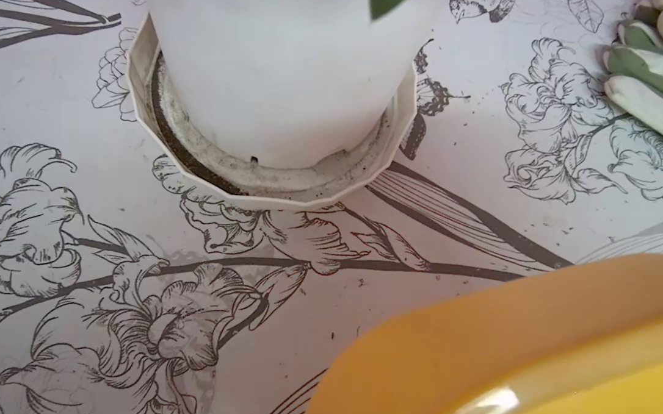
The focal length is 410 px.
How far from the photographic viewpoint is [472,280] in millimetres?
231

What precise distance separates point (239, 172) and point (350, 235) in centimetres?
7.0

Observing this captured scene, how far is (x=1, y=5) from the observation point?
245mm

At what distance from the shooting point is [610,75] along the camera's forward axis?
1.029 ft

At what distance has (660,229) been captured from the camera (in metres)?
0.268

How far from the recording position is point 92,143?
0.222 meters

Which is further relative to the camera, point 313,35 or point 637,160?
point 637,160

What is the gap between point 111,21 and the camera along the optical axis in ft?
0.835

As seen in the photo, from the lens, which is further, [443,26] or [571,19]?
[571,19]

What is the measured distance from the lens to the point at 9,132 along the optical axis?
216 mm

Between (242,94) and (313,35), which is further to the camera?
(242,94)

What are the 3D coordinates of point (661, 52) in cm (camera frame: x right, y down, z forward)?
(23.6, -10.3, 30.7)

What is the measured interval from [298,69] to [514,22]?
0.771ft

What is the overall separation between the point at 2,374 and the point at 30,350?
0.044 ft

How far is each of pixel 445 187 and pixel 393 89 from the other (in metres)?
0.073

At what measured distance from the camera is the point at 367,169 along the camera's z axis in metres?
0.233

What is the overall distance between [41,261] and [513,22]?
1.120 ft

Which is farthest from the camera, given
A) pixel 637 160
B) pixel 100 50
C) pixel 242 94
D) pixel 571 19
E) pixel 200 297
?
pixel 571 19

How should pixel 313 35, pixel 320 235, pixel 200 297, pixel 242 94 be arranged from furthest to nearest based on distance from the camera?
pixel 320 235 → pixel 200 297 → pixel 242 94 → pixel 313 35

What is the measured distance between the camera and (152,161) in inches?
8.80

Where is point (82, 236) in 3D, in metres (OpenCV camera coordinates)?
(-0.126, 0.014, 0.201)

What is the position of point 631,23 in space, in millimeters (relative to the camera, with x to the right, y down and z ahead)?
(223, -128, 320)

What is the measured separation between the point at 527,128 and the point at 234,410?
24.2cm
